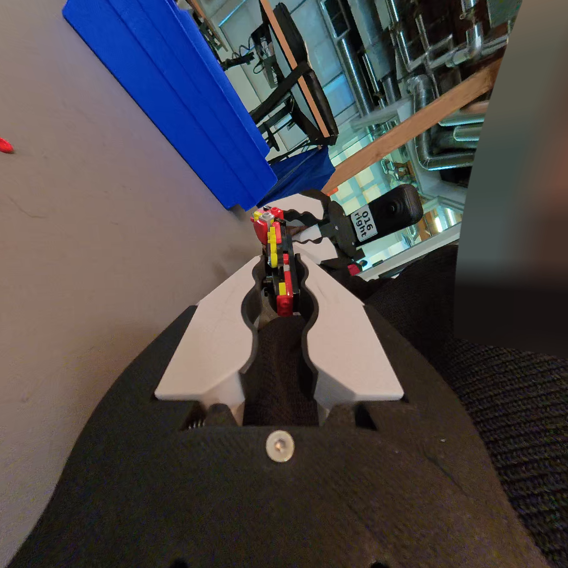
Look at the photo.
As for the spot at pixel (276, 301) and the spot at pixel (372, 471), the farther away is the spot at pixel (276, 301).
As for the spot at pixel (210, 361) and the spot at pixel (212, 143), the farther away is the spot at pixel (212, 143).
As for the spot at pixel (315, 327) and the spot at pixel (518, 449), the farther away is the spot at pixel (518, 449).
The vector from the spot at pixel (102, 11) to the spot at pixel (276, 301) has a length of 37.6 cm.
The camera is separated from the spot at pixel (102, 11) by 25.2 cm.
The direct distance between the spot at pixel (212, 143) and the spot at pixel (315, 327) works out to 35.2 cm.
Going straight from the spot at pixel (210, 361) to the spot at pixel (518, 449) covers 18.6 cm.
